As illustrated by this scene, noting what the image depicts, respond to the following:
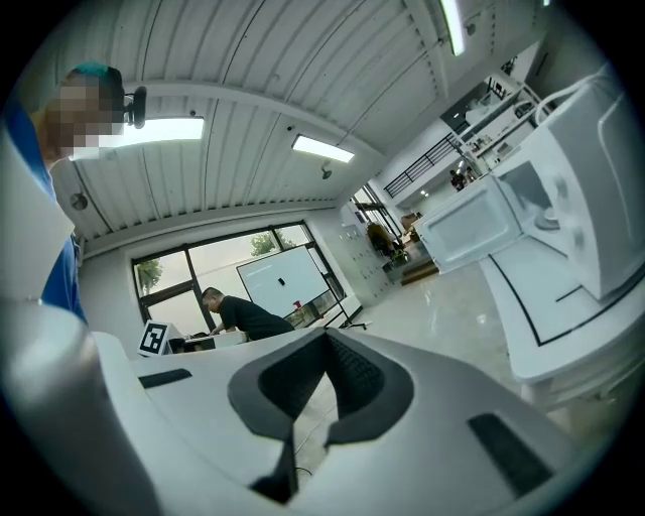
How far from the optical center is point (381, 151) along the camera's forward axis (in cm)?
295.7

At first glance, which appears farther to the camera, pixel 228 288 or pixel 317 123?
pixel 228 288

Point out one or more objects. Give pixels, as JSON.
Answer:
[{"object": "microwave", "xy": [574, 170]}]

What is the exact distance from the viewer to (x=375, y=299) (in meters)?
2.92

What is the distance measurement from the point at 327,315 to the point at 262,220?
2215 mm

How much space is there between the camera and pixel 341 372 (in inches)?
3.24

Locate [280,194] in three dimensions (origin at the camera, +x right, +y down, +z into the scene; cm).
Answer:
(-84.4, -117.6, 279.1)

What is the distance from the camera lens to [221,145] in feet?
4.36

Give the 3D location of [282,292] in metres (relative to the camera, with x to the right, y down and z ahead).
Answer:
(-0.571, 0.532, 2.027)

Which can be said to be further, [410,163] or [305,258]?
[410,163]

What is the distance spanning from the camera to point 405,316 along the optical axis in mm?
1881

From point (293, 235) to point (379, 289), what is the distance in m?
2.24

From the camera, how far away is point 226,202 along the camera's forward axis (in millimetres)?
2191

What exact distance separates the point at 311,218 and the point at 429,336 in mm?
3106

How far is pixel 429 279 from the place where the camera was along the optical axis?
8.162 feet

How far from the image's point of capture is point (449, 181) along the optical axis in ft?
10.31

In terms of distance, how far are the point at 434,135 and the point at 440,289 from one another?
383.3 centimetres
